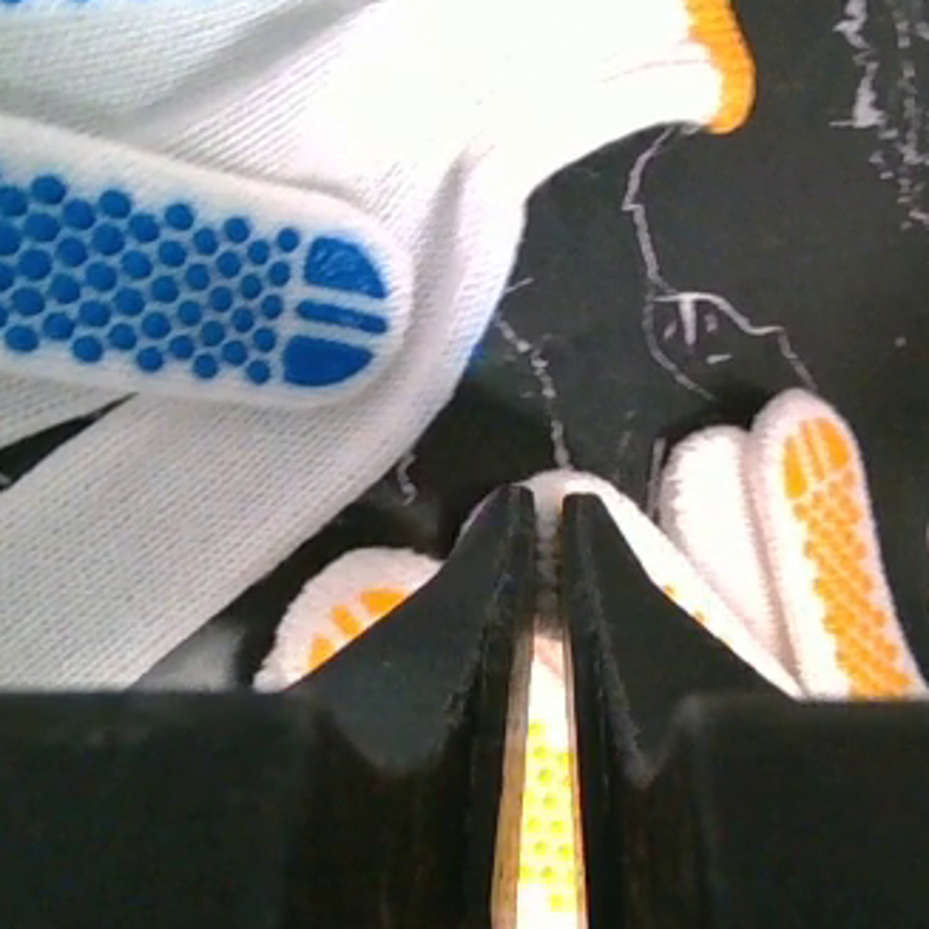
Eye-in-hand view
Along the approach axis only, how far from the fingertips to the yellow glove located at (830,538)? Around 1.8 centimetres
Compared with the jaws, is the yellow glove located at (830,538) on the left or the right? Right
